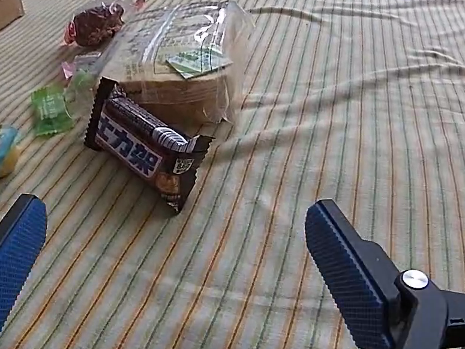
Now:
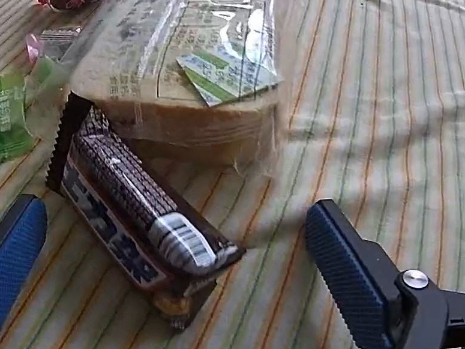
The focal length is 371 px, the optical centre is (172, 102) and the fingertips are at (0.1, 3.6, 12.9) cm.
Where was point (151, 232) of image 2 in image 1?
[152, 134]
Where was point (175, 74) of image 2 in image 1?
[165, 66]
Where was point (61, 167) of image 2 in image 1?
[96, 122]
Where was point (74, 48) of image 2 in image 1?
[98, 63]
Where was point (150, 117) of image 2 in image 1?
[151, 88]
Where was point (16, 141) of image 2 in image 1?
[61, 122]
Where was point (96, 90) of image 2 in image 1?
[117, 77]
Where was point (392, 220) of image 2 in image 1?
[318, 145]
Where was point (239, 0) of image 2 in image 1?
[205, 20]
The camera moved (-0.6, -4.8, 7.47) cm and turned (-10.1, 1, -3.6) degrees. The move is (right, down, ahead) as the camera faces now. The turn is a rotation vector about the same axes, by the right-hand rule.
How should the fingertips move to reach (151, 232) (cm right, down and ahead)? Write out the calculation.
Match in image 1: (152, 134)
Lens distortion: small
Corrected for the turn = (152, 134) rotated by (10.1, -1, 3.6) degrees = (146, 67)
Disparity in y = 67 − 232 = -165 px
Pixels from centre = 67 − 102 = -35 px
Depth = (focal length × move down − pixels from centre × move ahead) / disparity = (371 × (-4.8) − (-35) × 7.47) / (-165) = (-1780.8 − (-261.45)) / (-165) = -1519.35 / (-165) = 9.2 cm
Right of the camera ≈ -0.6 cm
Down from the camera ≈ 3.4 cm
From the fingertips = (right, down, depth) − fingertips = (-0.6, 3.4, 9.2) − (0.1, 3.6, 12.9) = (-0.7, -0.2, -3.7) cm
Between the fingers? maybe
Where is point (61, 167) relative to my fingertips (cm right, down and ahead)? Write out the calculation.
Match in image 1: (96, 122)
Lens distortion: small
Corrected for the turn = (96, 122) rotated by (10.1, -1, 3.6) degrees = (90, 51)
Disparity in y = 51 − 167 = -116 px
Pixels from centre = 51 − 102 = -51 px
Depth = (focal length × move down − pixels from centre × move ahead) / disparity = (371 × (-4.8) − (-51) × 7.47) / (-116) = (-1780.8 − (-380.97)) / (-116) = -1399.83 / (-116) = 12.1 cm
Right of the camera ≈ -3.8 cm
Down from the camera ≈ 2.2 cm
From the fingertips = (right, down, depth) − fingertips = (-3.8, 2.2, 12.1) − (0.1, 3.6, 12.9) = (-3.9, -1.4, -0.8) cm
Between the fingers? maybe
